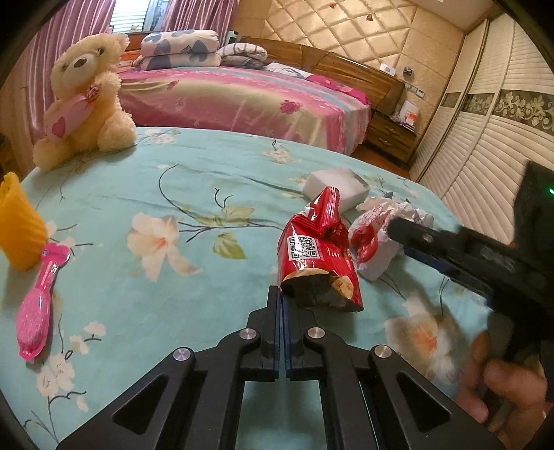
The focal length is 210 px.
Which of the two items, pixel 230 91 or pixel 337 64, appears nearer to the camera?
pixel 230 91

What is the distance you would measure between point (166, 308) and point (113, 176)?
0.18 m

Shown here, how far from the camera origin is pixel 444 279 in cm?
20.8

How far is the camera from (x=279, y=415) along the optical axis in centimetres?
9.1

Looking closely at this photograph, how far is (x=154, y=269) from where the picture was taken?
0.13 meters

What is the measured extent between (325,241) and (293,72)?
6.995 feet

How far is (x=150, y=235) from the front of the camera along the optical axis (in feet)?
0.50

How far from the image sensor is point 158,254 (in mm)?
143

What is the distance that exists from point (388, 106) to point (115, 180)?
7.516 feet

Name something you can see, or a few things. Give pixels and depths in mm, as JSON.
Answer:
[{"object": "red snack bag", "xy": [317, 256], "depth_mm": 118}, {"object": "floral bed", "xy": [173, 180], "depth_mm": 205}]

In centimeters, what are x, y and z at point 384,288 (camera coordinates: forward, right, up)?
(17.8, 9.5, -4.9)

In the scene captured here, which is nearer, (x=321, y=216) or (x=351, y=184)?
(x=321, y=216)

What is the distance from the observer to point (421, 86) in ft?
4.91

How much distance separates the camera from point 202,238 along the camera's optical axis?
0.540ft

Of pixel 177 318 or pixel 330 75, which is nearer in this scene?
pixel 177 318

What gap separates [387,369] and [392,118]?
219.0 centimetres

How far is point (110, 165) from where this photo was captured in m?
0.20

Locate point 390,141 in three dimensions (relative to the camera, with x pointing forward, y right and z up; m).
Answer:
(1.727, 1.050, 0.899)
